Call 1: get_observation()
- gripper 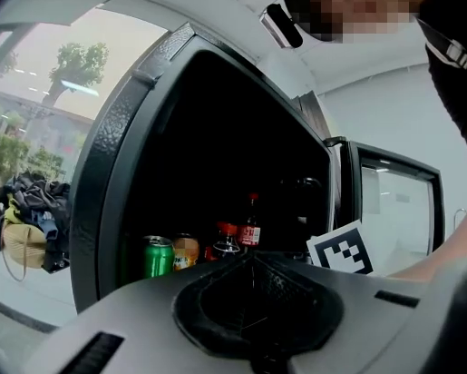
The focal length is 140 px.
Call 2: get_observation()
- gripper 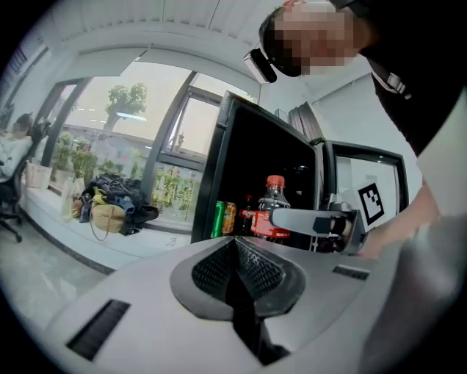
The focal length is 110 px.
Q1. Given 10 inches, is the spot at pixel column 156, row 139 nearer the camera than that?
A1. no

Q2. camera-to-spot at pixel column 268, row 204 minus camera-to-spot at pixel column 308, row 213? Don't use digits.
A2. six inches

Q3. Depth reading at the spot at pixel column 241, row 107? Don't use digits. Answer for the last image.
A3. nine inches

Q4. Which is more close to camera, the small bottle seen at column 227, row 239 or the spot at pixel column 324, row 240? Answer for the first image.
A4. the spot at pixel column 324, row 240

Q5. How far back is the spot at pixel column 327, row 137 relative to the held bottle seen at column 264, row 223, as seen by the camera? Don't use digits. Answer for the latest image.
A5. fifteen inches

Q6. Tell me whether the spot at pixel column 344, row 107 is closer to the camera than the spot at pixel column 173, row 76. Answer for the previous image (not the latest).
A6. no

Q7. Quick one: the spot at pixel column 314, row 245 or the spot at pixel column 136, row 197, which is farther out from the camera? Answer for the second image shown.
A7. the spot at pixel column 136, row 197

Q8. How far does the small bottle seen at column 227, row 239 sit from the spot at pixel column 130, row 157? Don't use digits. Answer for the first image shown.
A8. ten inches

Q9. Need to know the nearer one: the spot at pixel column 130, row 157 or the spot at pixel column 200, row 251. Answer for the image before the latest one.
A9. the spot at pixel column 130, row 157

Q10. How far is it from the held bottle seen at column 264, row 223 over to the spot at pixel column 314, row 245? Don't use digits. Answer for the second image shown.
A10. eight inches

